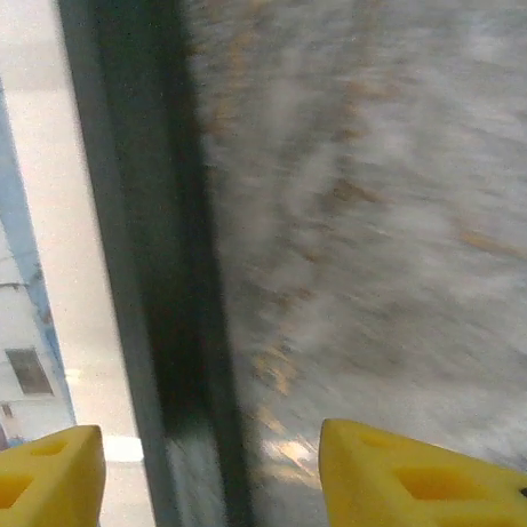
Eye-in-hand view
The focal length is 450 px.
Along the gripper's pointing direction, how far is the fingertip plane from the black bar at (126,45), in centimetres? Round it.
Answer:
4
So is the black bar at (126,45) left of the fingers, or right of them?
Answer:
left
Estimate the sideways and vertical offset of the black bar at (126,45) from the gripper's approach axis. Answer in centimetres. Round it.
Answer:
2 to the left; 8 up
